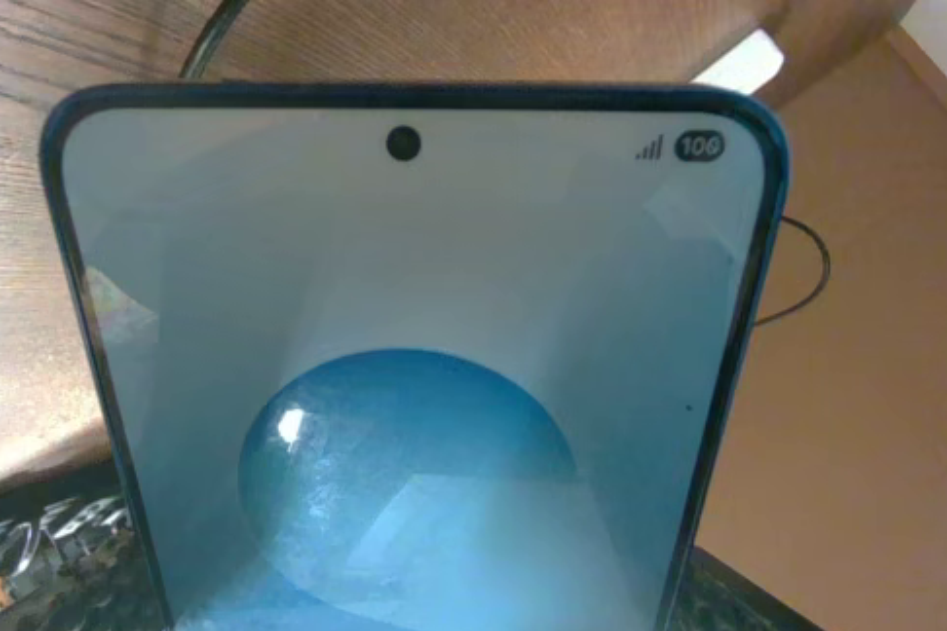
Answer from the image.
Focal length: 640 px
Question: How far should the fingers shift up or down, in the wrist frame, to be in line with the phone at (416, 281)? (in inches) Answer in JSON. Use signs: + is down.
Answer: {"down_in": -1.9}

Question: i need the depth for the phone
(in inches) Answer in JSON.
Answer: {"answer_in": 2.8}

